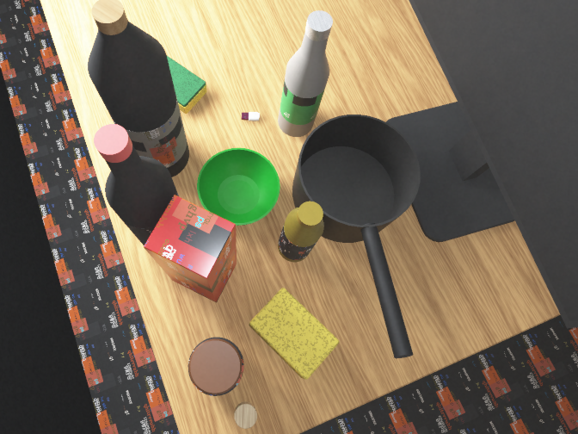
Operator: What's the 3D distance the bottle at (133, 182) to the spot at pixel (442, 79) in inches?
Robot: about 23.4 in
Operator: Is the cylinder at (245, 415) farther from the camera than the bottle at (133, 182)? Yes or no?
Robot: yes
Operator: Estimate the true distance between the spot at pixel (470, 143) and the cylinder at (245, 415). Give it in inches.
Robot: about 19.9 in
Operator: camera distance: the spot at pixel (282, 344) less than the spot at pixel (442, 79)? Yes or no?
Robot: yes
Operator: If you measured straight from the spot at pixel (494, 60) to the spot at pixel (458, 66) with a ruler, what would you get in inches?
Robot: about 2.8 in
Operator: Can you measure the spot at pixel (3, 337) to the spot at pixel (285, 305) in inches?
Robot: about 27.1 in
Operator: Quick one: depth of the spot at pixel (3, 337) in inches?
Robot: about 35.5 in
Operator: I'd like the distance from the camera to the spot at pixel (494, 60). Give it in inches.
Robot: about 22.8 in
